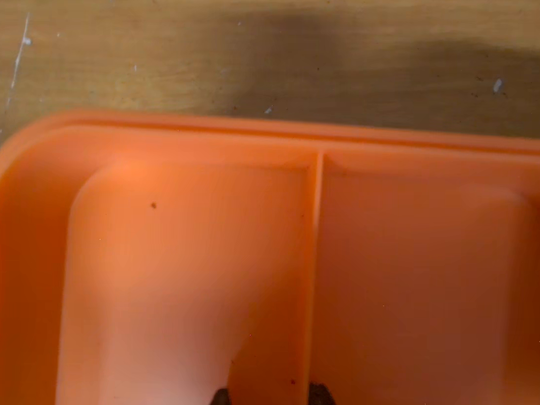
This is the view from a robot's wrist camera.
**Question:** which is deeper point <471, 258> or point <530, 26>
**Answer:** point <530, 26>

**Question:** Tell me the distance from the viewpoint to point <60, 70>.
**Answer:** about 0.208m

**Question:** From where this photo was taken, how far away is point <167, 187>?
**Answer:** about 0.103m

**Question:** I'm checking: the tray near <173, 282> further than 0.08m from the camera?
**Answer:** yes

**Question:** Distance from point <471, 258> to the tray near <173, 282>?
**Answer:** about 0.093m

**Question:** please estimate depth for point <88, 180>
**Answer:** about 0.102m

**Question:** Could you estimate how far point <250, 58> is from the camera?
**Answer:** about 0.207m

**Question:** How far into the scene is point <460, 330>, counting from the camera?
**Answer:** about 0.102m

